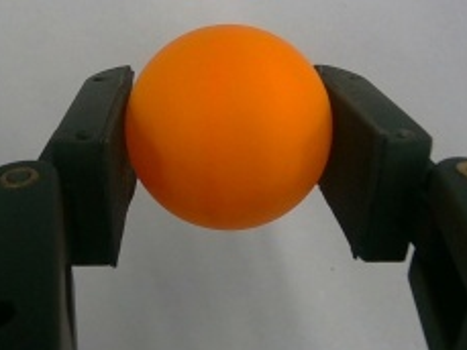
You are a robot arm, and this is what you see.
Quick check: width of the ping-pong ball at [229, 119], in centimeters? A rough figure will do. 4 cm
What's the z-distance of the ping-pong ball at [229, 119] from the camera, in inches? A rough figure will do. 3 in
